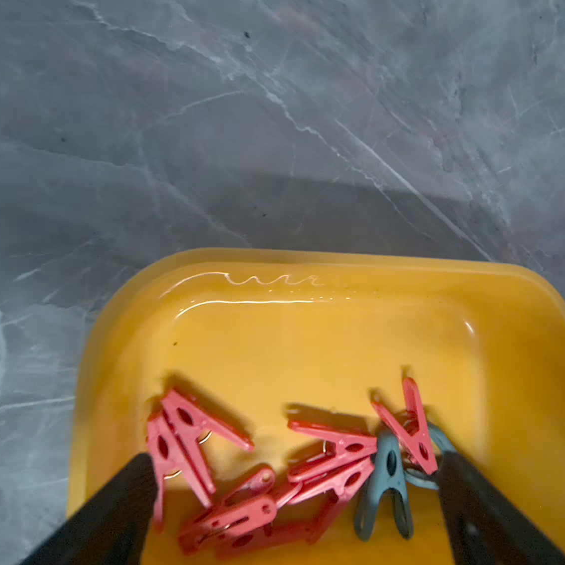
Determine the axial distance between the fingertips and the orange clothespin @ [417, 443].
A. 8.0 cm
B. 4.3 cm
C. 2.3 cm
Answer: A
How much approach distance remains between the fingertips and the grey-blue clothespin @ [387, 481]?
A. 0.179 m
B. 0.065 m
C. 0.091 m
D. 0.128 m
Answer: B
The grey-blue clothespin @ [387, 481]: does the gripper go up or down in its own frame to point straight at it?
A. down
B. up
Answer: A
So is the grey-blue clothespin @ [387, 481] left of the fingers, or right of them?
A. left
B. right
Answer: B
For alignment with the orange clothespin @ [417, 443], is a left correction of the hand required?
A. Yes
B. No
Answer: B
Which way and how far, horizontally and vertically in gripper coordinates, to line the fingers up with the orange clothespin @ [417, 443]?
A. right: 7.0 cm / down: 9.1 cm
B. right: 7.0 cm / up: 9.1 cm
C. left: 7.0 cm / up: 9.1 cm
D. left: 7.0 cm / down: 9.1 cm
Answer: A
